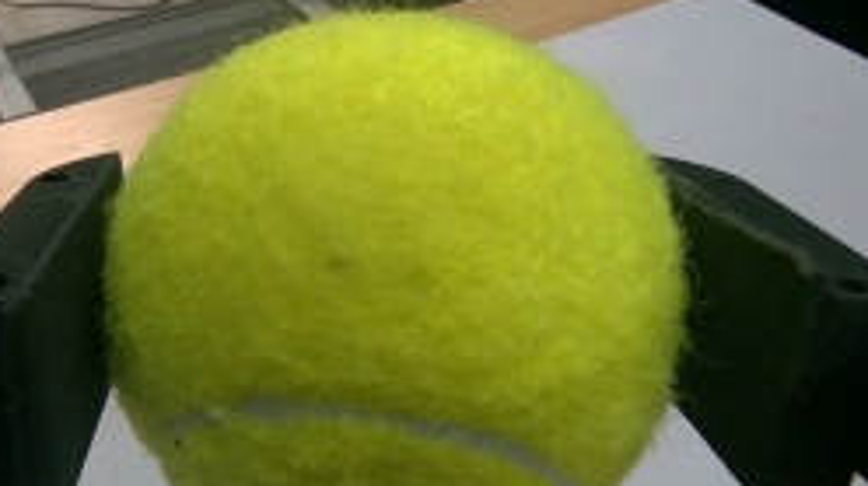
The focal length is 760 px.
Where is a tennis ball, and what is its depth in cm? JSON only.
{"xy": [393, 277], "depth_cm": 5.9}
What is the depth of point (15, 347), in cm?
7.2
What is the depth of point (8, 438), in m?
0.075
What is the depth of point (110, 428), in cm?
27.4
